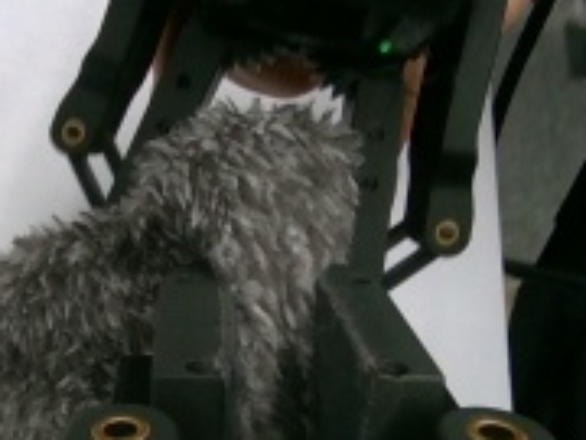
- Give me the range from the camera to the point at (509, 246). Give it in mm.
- 1230 mm.
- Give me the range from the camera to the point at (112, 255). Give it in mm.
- 117 mm.
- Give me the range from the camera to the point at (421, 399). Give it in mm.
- 77 mm.
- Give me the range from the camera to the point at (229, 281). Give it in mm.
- 99 mm.
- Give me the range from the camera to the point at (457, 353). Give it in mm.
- 288 mm.
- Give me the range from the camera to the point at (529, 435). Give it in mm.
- 74 mm.
